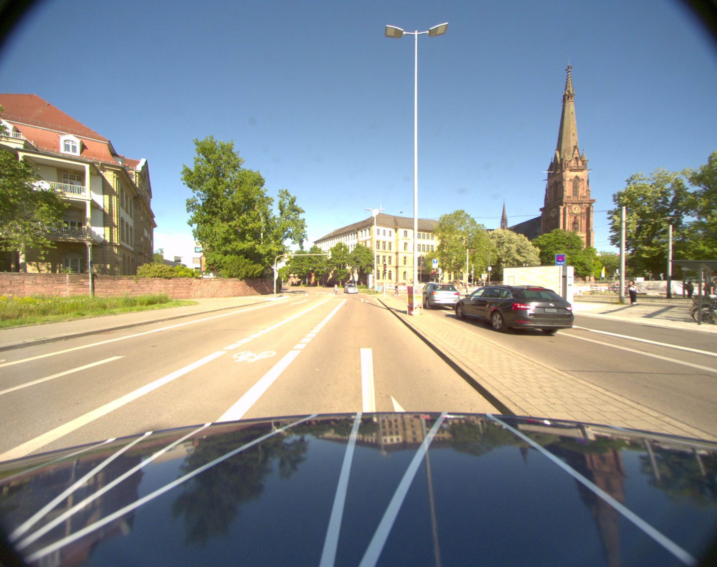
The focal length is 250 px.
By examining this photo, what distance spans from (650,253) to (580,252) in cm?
4413

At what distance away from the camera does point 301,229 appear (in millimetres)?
34899

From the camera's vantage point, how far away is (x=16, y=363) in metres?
5.98

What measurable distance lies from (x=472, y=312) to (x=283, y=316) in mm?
9318

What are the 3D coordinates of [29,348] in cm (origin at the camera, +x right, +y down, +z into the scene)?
(-931, 176, 710)

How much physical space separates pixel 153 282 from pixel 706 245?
67921mm

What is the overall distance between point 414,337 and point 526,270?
51.8 feet

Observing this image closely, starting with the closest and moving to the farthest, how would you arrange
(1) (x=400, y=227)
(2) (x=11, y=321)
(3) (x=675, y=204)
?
1. (2) (x=11, y=321)
2. (3) (x=675, y=204)
3. (1) (x=400, y=227)

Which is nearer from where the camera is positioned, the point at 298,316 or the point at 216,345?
the point at 216,345

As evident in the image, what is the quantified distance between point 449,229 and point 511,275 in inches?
1901

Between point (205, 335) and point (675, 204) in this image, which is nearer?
point (205, 335)

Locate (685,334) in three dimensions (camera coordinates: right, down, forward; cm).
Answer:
(1075, 159, 831)

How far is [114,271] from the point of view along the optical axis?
29.9 metres

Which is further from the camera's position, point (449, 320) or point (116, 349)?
point (449, 320)

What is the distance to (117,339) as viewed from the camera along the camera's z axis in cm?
857

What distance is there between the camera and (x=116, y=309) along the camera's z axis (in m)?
14.5

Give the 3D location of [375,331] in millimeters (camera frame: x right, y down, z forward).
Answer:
(545, 1579, 8765)

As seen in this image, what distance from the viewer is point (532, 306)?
271 inches

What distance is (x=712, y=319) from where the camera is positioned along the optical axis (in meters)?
9.79

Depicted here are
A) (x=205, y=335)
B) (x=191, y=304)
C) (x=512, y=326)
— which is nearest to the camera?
(x=512, y=326)

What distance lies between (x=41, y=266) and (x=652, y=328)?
48044 millimetres

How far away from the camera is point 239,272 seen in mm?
30549

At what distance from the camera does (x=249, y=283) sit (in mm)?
32726
